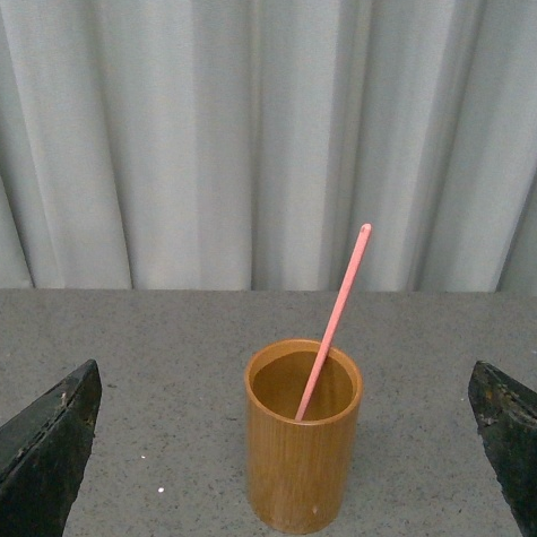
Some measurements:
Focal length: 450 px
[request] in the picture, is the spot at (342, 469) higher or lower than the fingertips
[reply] lower
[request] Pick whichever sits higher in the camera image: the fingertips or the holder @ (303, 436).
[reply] the fingertips
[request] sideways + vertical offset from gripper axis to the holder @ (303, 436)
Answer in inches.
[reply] right 1.3, down 6.4
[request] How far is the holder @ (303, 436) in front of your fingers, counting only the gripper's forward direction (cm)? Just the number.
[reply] 11.7
